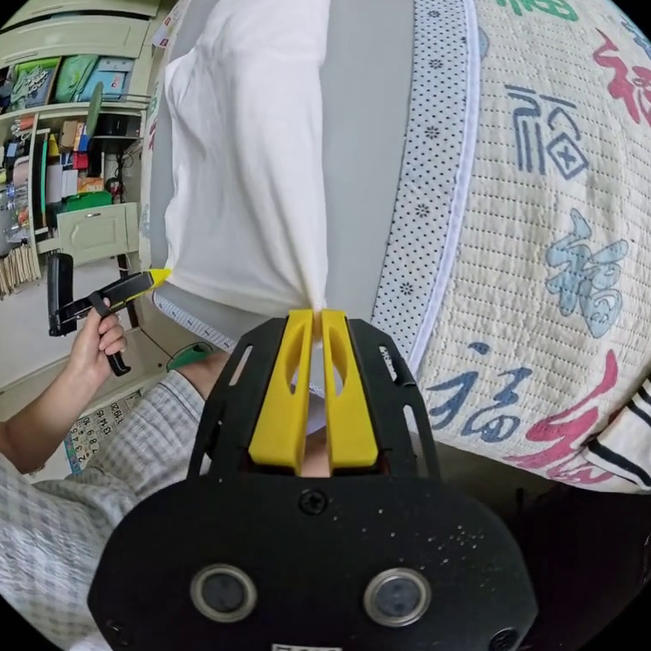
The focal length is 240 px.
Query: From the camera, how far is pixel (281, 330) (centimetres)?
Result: 10.5 centimetres
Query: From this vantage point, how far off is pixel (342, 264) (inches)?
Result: 8.7 inches
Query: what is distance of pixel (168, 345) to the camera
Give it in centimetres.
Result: 187.8 centimetres
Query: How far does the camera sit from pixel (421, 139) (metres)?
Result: 0.147 metres
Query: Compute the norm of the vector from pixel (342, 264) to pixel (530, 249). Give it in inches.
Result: 6.4 inches
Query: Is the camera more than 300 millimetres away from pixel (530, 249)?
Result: no
